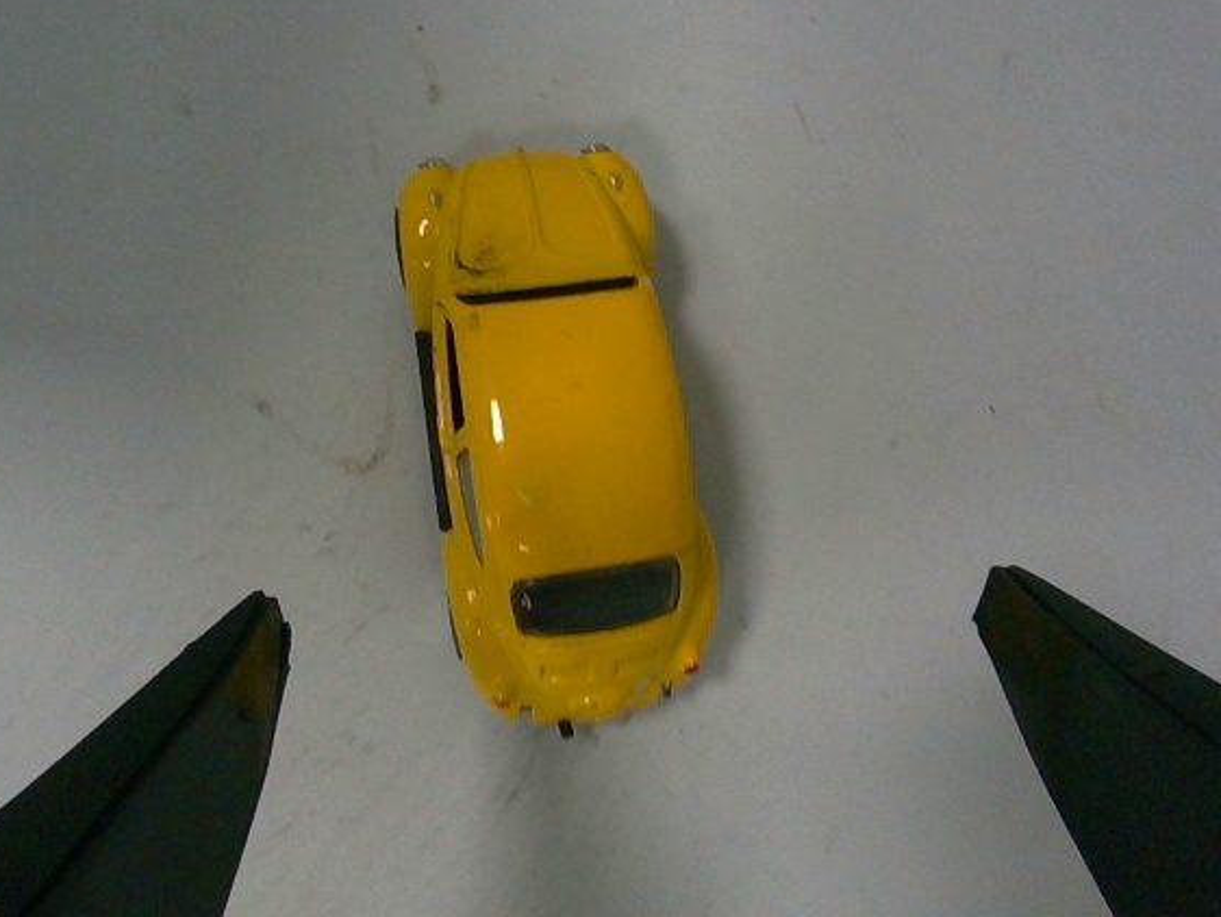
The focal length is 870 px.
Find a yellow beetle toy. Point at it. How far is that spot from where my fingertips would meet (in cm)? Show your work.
Where the fingertips would meet: at (594, 600), depth ≈ 10.0 cm
Yellow beetle toy: at (555, 442), depth ≈ 13.1 cm
Forward = object depth - fingertip depth = 13.1 - 10.0 = 3.1 cm
Right of the fingertips ≈ -0.4 cm
Down from the fingertips ≈ -1.7 cm
Distance = √(forward² + right² + down²) = √(3.1² + (-0.4)² + (-1.7)²) = 3.6 cm
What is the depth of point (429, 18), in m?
0.195
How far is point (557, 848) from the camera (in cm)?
15.5
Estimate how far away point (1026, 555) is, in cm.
18.3
